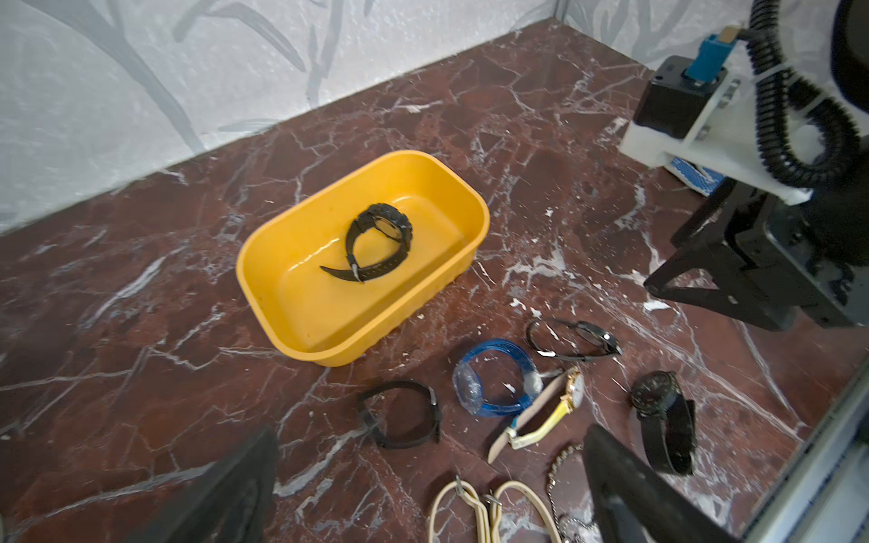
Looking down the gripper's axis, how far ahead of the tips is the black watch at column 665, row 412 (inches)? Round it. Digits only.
5
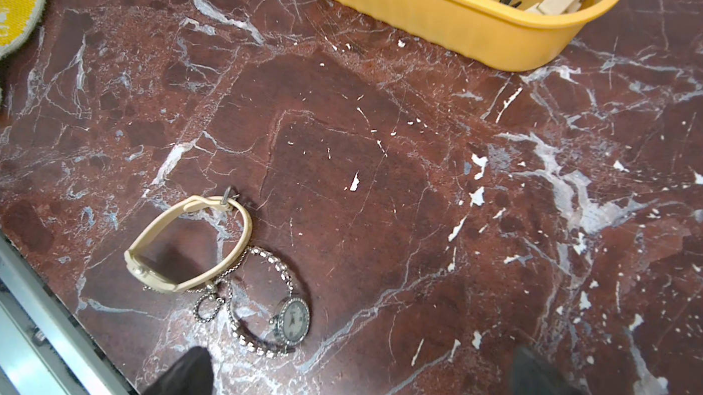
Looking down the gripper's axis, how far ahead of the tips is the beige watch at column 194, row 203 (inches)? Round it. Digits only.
5
